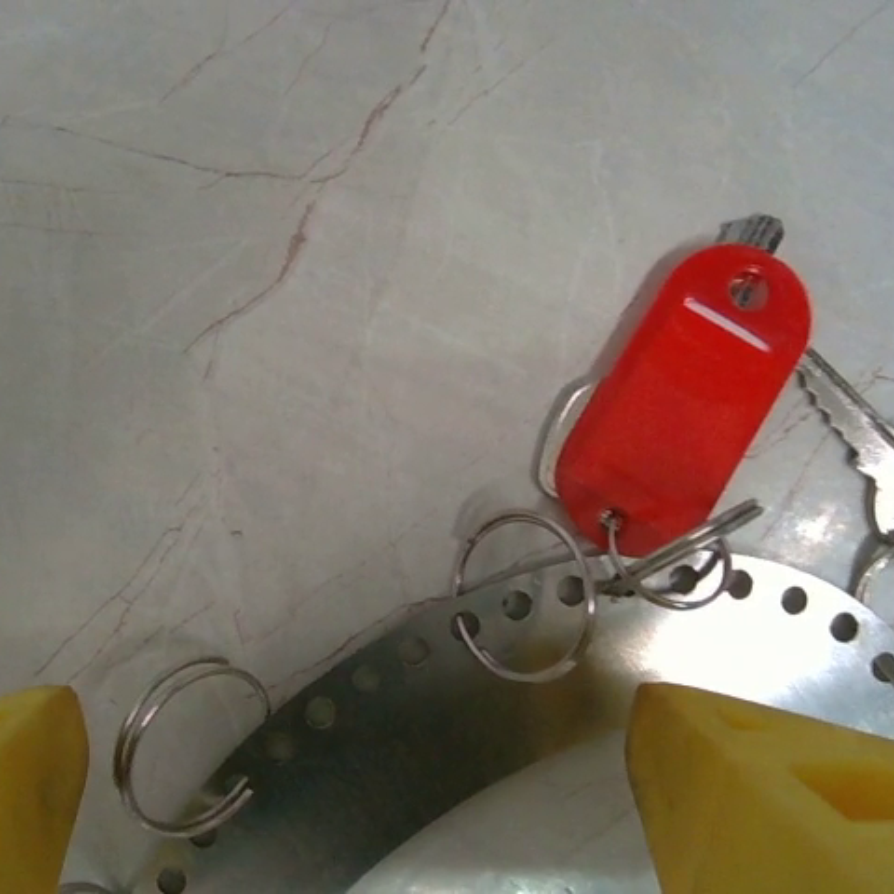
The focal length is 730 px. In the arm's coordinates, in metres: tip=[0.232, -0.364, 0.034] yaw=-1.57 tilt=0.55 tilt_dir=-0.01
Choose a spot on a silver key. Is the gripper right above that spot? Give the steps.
Silver key: pixel (891, 466)
Going straight down, the gripper lands at: (354, 699)
Offset right in the image ≈ 0.080 m
Offset up in the image ≈ 0.033 m
Image right, in the arm's axes = (cos(yaw), sin(yaw)) = (cos(-1.57), sin(-1.57)) = (0.001, -1.000)
Image up, in the arm's axes = (-sin(yaw), cos(yaw)) = (1.000, 0.001)
Move = offset right × image right + offset up × image up = 0.080 × (0.001, -1.000) + 0.033 × (1.000, 0.001) = (0.033, -0.080) m
Target = tip + move = (0.232, -0.364) + (0.033, -0.080) = (0.265, -0.444) m
Distance to move = √(0.033² + (-0.080)²) = 0.087 m
Lined up (within 0.02 m)? 0.087 ≥ 0.02, so no
